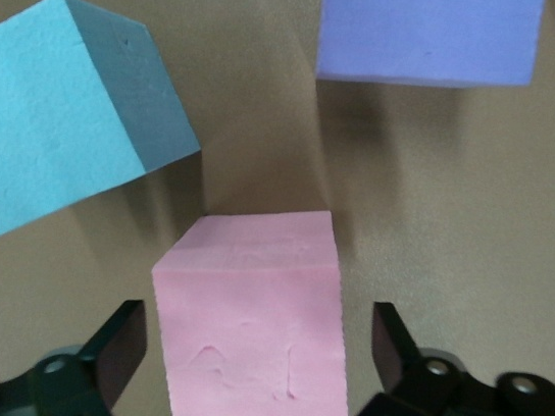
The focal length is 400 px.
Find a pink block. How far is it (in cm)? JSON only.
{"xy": [247, 283], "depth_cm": 12.8}
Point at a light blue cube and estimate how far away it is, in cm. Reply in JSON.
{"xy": [68, 110], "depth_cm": 12.0}
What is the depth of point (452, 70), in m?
0.11
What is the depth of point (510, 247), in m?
0.18
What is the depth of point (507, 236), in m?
0.18
